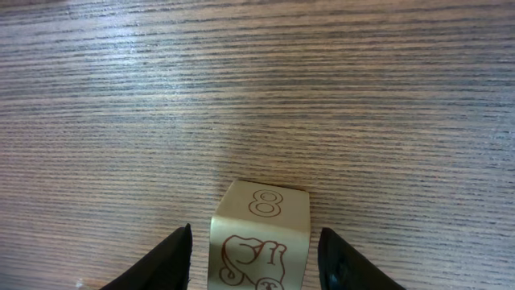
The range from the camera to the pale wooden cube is 76 millimeters.
